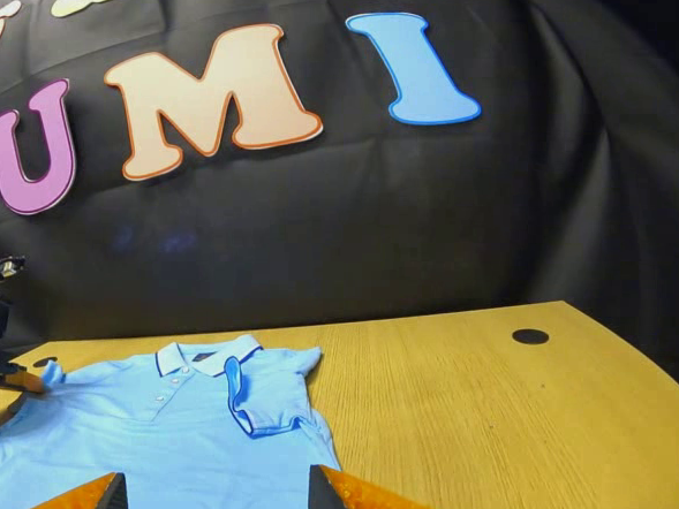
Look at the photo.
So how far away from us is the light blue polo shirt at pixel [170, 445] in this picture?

0.270 m

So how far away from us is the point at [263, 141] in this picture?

0.580 m

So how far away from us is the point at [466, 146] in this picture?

0.586 m

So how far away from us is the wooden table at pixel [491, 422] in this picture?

0.290 m

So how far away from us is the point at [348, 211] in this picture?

0.602 m

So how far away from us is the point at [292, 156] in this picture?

0.585 m

